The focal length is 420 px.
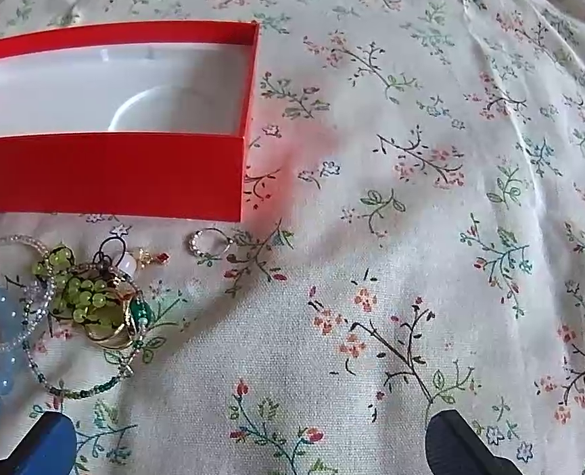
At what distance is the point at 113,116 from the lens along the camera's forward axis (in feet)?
0.67

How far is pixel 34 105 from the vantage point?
7.97 inches

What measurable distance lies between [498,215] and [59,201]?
10.13 inches

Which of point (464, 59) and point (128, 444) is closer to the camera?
point (128, 444)

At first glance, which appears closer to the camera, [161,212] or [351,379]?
[351,379]

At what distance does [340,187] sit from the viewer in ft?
0.77

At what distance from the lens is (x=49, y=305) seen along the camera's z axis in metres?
0.18

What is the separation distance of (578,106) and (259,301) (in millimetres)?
372

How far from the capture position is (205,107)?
21.1 cm

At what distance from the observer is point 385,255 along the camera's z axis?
0.21 meters

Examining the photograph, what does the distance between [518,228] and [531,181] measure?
5.2 centimetres

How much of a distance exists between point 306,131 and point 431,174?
8.2 centimetres

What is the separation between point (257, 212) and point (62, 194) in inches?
4.18

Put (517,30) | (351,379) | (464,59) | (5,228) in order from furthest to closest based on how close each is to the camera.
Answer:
(517,30) → (464,59) → (5,228) → (351,379)

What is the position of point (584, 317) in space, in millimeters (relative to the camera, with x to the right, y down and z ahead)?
(180, 41, 205)

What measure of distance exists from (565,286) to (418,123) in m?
0.15

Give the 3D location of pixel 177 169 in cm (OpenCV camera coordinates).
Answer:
(-5.2, -3.2, 18.5)

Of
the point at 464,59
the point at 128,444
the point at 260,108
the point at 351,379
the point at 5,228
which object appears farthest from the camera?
the point at 464,59

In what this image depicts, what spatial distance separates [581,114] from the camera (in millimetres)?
323

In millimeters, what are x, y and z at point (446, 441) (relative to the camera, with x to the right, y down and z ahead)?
(41, 51, 92)

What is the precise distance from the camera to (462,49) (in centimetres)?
33.5

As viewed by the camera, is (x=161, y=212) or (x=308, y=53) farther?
(x=308, y=53)

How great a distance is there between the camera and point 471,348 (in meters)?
0.19
